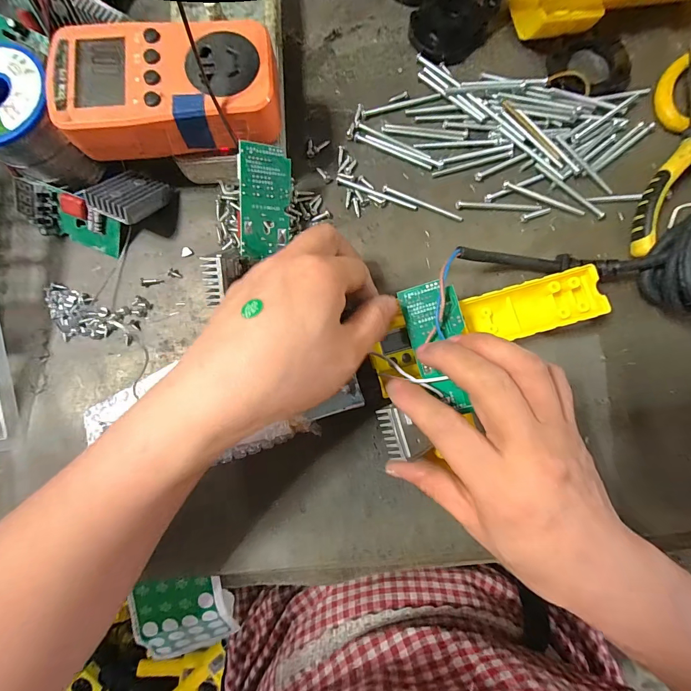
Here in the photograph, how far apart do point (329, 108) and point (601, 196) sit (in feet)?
0.711

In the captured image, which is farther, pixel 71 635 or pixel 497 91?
pixel 497 91

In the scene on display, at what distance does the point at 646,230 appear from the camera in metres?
0.244

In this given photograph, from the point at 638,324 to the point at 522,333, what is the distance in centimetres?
9.7

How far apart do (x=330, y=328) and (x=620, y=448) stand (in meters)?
0.225

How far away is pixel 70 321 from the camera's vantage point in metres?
0.245

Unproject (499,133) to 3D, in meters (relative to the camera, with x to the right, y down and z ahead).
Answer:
(0.115, -0.158, 0.263)

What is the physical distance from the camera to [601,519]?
164 millimetres

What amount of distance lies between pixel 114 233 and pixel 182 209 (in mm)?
50

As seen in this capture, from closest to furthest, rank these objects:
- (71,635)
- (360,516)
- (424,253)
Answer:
(71,635)
(360,516)
(424,253)

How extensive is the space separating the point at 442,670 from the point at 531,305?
0.752ft

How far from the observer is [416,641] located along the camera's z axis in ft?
0.754

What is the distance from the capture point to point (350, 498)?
0.770ft

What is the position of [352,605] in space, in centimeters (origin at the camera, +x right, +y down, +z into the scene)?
(0.6, 21.2, 28.4)

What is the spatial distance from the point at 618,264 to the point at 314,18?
0.298 meters

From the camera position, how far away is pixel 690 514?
0.761 feet

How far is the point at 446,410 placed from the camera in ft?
0.555

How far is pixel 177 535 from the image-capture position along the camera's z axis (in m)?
0.229

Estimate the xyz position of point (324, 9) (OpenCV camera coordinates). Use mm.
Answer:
(-17, -273, 285)

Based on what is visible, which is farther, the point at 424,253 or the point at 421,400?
the point at 424,253

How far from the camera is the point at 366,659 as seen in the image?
0.229m

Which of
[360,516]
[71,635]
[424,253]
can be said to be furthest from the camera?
[424,253]

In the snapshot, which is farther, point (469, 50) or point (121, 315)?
point (469, 50)
